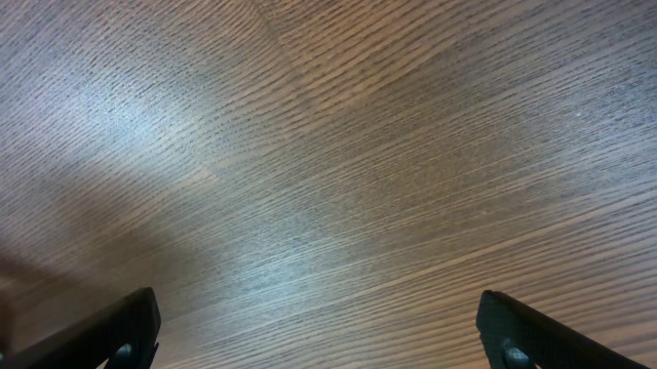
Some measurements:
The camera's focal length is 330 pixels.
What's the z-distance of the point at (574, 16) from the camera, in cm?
14.1 centimeters.
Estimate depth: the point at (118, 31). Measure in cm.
16.3 centimeters.
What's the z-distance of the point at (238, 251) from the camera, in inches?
8.9 inches.
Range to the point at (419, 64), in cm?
15.7 centimeters.
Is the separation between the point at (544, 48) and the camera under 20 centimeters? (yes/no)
Yes.
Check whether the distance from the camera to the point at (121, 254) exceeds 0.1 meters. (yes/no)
Yes.
